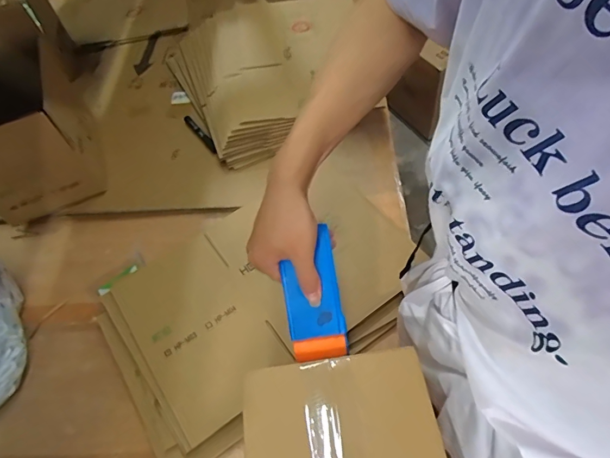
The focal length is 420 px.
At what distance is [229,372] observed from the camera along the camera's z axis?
1.923ft

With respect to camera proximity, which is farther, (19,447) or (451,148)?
(19,447)

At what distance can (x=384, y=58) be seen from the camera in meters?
0.408

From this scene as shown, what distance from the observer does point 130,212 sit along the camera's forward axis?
0.788 meters

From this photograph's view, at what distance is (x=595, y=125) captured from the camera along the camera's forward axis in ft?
0.604

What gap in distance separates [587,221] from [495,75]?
91mm

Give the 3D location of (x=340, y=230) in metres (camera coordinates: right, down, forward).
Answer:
(0.060, 0.002, 0.705)

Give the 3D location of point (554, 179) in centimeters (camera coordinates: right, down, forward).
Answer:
(12.6, -2.5, 21.0)

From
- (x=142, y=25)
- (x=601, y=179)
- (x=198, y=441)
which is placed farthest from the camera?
(x=142, y=25)

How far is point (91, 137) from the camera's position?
85.3 centimetres

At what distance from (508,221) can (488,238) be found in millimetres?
23

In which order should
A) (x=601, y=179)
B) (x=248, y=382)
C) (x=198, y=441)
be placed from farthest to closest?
(x=198, y=441)
(x=248, y=382)
(x=601, y=179)

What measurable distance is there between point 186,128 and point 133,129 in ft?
0.361

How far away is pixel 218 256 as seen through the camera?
0.687 meters

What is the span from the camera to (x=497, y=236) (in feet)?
0.834

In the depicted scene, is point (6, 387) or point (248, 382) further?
point (6, 387)

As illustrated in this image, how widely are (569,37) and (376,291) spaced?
0.486m

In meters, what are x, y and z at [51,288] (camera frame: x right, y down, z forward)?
(-0.438, 0.104, 0.732)

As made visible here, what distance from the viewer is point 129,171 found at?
32.37 inches

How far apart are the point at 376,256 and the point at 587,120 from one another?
0.505 meters

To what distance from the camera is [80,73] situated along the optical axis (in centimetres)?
103.0

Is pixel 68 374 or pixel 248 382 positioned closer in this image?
pixel 248 382

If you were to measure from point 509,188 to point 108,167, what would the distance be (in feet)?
2.500
